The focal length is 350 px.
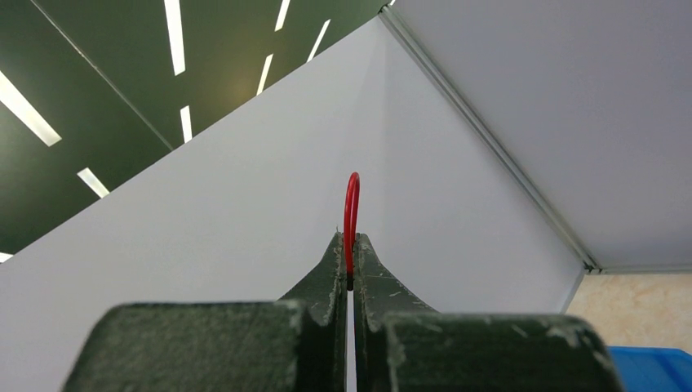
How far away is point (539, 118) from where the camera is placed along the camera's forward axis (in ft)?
2.838

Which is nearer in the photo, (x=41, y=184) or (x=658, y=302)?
(x=658, y=302)

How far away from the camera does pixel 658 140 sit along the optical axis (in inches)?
28.14

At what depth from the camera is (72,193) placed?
2.247 m

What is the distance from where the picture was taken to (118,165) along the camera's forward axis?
7.771 ft

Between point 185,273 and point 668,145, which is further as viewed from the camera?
point 668,145

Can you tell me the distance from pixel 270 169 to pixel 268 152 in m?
0.039

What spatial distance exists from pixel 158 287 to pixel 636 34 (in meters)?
0.982

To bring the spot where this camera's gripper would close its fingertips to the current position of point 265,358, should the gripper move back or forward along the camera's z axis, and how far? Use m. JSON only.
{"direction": "back", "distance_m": 0.118}

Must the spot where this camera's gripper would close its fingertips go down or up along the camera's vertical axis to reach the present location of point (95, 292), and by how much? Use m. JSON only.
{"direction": "down", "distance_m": 0.148}

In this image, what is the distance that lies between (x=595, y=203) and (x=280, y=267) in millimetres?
814

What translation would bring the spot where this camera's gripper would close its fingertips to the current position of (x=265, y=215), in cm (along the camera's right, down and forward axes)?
(-18.0, 2.1, 58.7)

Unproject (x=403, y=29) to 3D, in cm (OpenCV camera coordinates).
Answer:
(14.3, -45.8, 96.8)

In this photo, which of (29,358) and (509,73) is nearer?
(29,358)

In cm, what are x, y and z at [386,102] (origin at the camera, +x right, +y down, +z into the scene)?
(9.0, -24.2, 91.4)

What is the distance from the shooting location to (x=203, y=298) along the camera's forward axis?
25.92 inches

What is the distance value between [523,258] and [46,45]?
222.6 cm

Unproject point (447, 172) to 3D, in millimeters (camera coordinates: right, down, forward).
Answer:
(254, -62, 934)

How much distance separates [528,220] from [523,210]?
3.3 centimetres

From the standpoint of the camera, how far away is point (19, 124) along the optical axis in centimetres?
178.1

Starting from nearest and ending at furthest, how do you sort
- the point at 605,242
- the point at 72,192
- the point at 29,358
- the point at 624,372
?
the point at 29,358 < the point at 624,372 < the point at 605,242 < the point at 72,192

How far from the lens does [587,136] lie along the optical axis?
0.810m

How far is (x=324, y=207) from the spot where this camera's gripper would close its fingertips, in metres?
0.641

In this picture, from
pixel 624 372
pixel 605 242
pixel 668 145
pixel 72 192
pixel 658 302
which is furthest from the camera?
pixel 72 192

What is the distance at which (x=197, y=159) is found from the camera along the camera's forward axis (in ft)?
2.335

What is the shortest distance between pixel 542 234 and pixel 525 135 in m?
0.300

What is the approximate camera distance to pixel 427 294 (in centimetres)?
83.2
